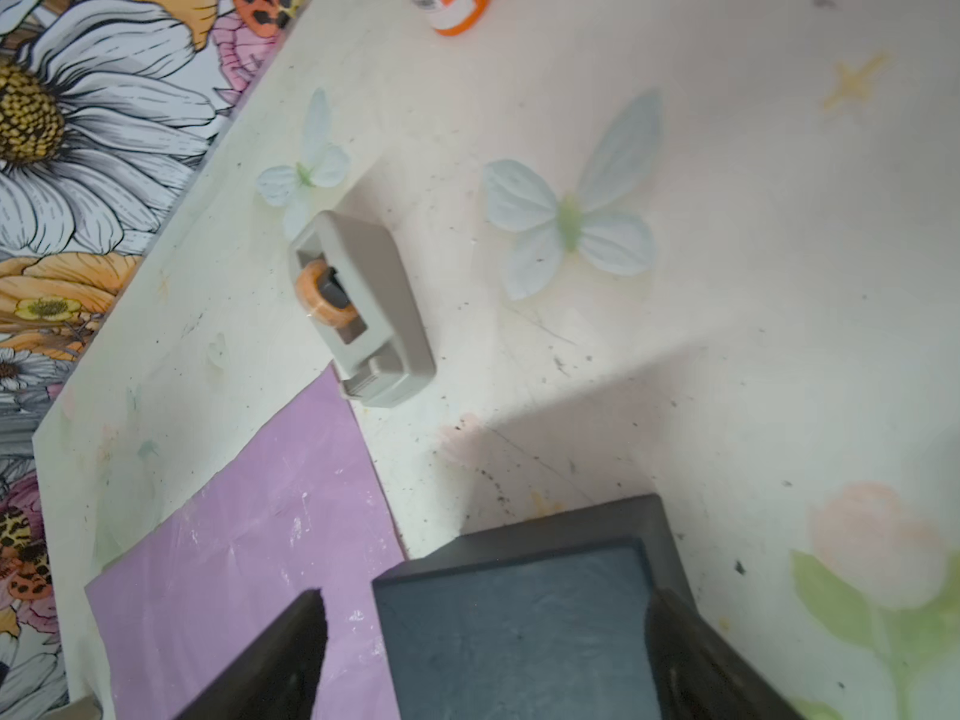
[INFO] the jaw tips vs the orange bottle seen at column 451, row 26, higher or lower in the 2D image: Lower
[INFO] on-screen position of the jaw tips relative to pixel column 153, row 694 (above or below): Above
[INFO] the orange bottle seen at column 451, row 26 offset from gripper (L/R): Left by 19 mm
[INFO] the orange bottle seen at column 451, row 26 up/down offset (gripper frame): Up by 160 mm
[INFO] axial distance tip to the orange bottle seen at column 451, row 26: 258 mm
